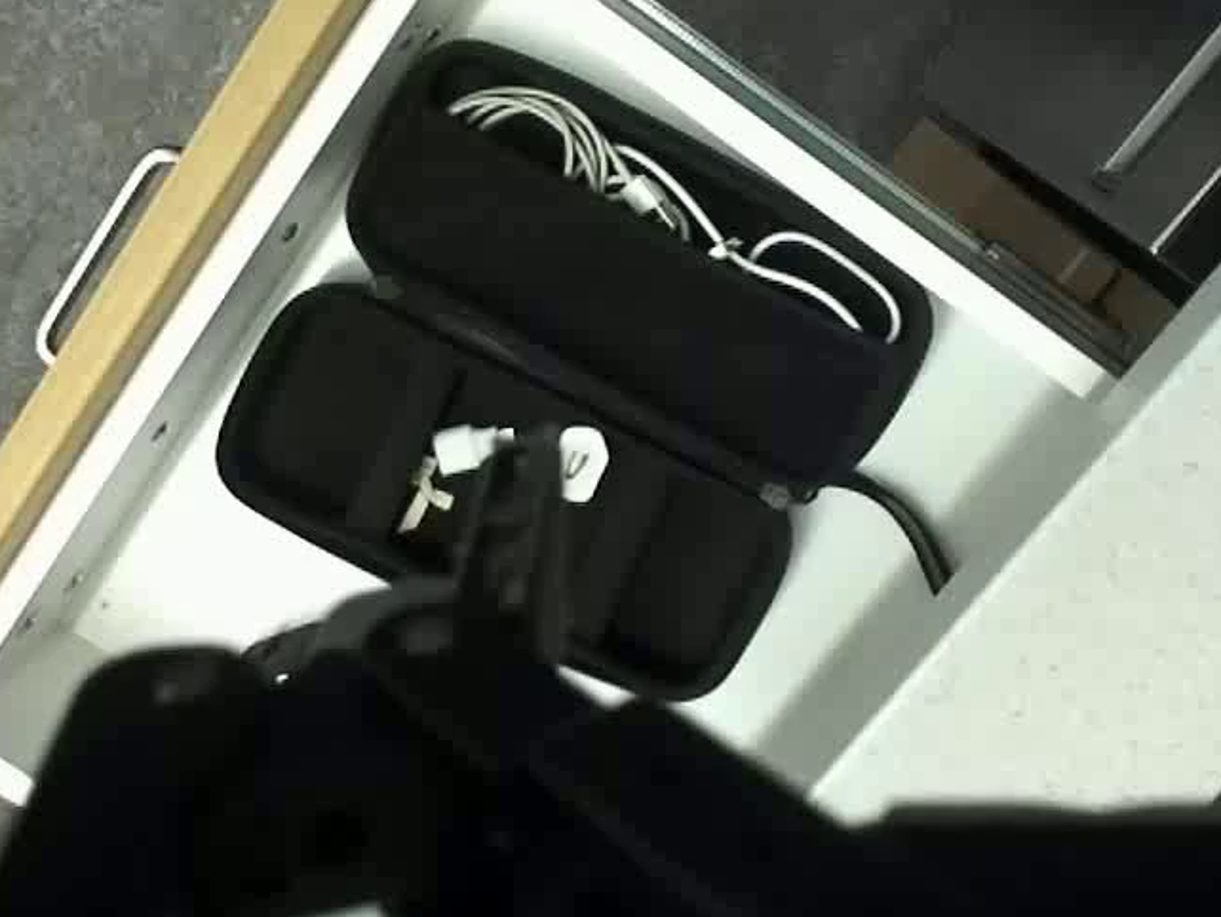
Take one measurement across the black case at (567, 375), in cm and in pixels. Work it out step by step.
Real size ≈ 19.4 cm
Edge pixels: (371, 270), (798, 499)
Apparent size = sqrt((798 - 371)^2 + (499 - 270)^2) = 485 px
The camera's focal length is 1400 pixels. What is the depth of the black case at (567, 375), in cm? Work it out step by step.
Depth = focal length * real size / apparent size = 1400 * 19.4 / 485 = 56.0 cm
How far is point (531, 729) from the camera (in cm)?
9.9
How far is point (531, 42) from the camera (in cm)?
55.1
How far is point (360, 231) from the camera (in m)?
0.556
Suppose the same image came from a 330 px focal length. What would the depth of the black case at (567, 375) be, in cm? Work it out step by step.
Depth = focal length * real size / apparent size = 330 * 19.4 / 485 = 13.2 cm
